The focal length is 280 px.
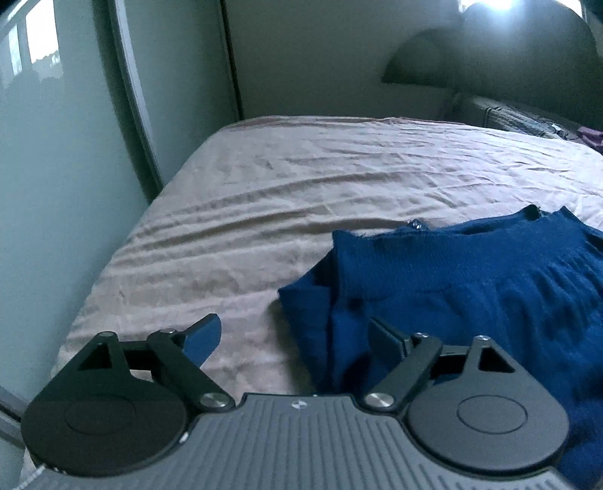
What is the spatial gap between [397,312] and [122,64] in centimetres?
80.8

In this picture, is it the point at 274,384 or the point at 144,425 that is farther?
the point at 274,384

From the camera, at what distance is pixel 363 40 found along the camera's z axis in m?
1.035

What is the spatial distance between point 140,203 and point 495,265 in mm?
829

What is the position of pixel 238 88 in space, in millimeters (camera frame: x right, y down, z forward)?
(-319, -868, 1280)

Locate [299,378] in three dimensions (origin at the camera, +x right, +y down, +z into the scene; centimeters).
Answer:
(0.1, 8.0, 16.4)

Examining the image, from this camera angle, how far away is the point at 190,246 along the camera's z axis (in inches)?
10.46

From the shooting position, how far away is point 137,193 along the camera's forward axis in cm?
69.5

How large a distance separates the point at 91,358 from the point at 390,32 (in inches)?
59.25

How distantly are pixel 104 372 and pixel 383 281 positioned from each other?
0.181 m

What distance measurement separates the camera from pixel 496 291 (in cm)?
18.3

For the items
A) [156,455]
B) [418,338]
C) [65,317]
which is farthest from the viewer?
[65,317]

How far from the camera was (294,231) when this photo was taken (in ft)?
0.887

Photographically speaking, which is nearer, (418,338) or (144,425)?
(144,425)

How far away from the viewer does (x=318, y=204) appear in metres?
0.299

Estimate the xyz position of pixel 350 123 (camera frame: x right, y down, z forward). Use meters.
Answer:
(0.107, -0.265, 0.528)

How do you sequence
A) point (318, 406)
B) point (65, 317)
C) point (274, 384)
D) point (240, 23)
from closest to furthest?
1. point (318, 406)
2. point (274, 384)
3. point (65, 317)
4. point (240, 23)

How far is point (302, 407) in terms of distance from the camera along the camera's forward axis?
2.37 inches

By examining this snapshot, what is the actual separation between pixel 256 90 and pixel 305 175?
121.6 cm

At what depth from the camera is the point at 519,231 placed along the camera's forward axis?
239mm

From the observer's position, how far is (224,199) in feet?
1.075

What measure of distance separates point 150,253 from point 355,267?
0.205 metres

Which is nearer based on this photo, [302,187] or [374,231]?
[374,231]
